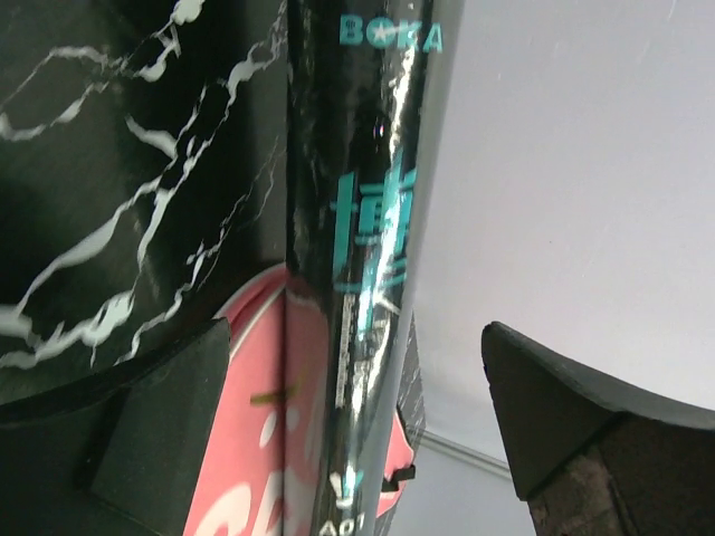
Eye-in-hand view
Of the surface at (x=260, y=85) and the surface at (x=144, y=518), the more remote from the camera is the surface at (x=260, y=85).
distance from the surface at (x=144, y=518) to the surface at (x=30, y=136) is roughly 9.9 cm
Given the surface at (x=665, y=189) and the surface at (x=15, y=162), the farther one from the lens is the surface at (x=665, y=189).
Along the camera's viewing axis, the surface at (x=30, y=136) is 11.3 cm out.
